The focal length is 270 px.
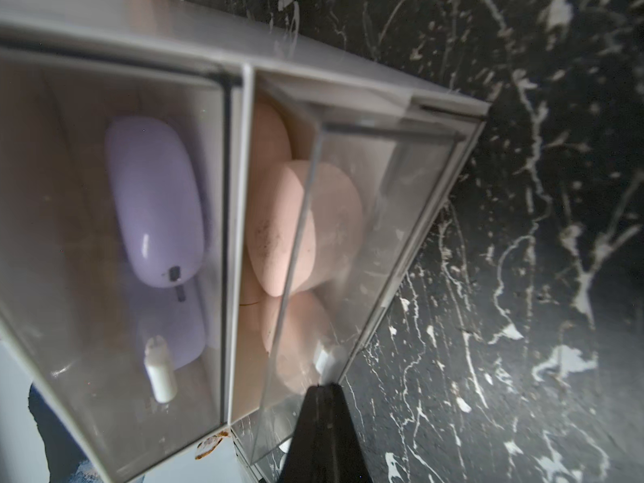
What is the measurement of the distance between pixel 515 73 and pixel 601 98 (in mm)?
27

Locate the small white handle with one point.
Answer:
[325, 358]

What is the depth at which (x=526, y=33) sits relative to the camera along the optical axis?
93 mm

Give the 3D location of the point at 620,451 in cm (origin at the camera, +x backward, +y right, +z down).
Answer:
(-9.1, 10.2, 6.7)

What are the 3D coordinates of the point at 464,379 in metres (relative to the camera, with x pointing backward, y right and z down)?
(-0.133, 0.071, 0.064)

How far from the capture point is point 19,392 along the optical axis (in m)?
0.503

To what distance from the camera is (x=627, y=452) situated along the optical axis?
0.089m

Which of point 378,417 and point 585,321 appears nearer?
point 585,321

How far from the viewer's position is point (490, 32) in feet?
0.331

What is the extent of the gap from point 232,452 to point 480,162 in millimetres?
842

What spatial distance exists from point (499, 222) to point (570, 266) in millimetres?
26

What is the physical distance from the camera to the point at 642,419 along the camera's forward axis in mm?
85

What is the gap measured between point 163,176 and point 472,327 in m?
0.136

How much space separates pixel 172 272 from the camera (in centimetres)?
7.8

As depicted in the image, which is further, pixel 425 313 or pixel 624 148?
pixel 425 313

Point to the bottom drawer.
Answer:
(388, 201)

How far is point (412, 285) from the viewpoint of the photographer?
150 millimetres

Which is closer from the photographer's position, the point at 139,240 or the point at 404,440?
the point at 139,240

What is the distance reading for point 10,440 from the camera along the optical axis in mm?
487
